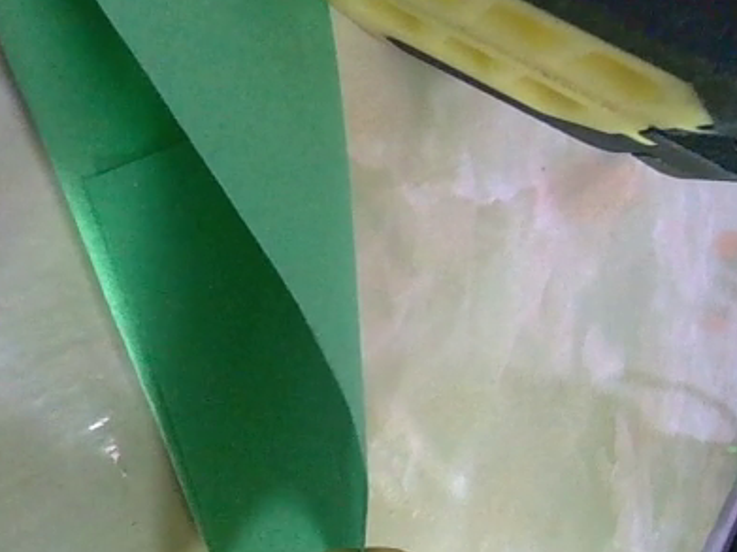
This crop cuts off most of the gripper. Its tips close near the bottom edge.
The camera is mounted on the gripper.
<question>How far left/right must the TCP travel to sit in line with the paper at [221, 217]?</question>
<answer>About 1.7 centimeters left, I think.</answer>
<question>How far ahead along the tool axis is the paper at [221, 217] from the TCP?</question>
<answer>1.2 centimeters.</answer>
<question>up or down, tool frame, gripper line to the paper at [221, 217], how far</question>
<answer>Target offset 4.0 centimeters up.</answer>
